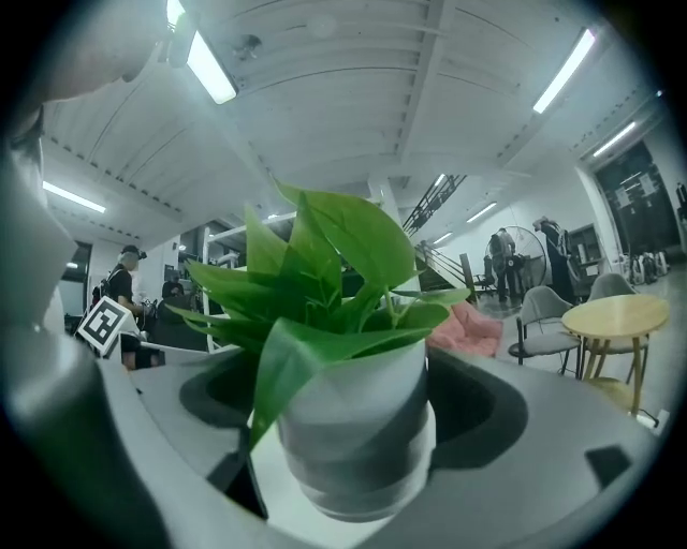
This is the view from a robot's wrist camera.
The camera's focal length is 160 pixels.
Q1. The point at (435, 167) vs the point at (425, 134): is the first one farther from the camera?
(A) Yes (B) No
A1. A

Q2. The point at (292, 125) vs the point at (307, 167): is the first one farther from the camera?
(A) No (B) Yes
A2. A

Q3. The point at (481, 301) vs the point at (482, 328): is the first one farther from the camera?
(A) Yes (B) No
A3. A

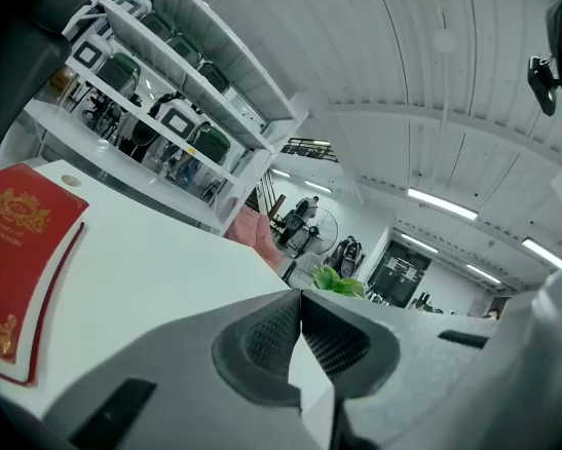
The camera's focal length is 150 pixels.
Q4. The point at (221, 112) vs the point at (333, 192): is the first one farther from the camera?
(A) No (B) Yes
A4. A

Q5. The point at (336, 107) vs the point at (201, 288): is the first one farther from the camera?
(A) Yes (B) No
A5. A

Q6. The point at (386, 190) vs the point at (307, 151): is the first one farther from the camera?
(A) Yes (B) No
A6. B

